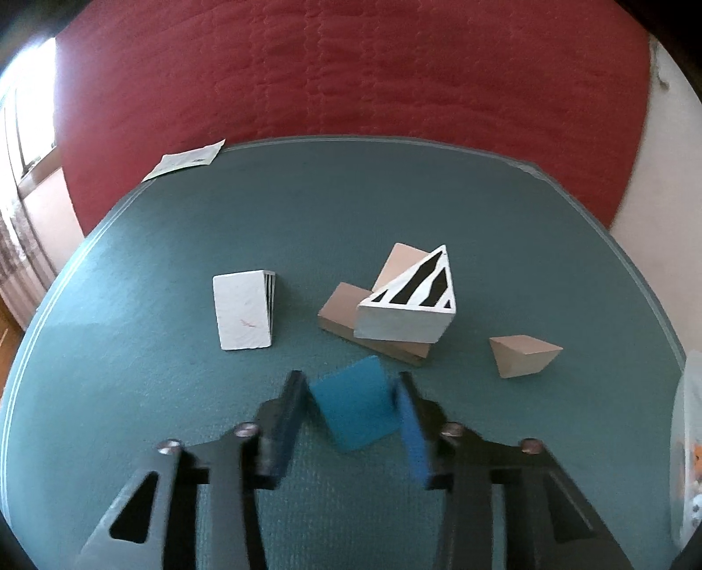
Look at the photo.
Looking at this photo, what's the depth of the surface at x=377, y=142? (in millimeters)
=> 418
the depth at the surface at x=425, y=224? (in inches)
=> 9.9
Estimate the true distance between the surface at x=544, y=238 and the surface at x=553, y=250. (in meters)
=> 0.020
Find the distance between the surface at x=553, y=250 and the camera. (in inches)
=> 9.7
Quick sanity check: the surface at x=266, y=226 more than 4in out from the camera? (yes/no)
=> Yes.
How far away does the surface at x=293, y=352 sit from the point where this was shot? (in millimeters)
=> 159
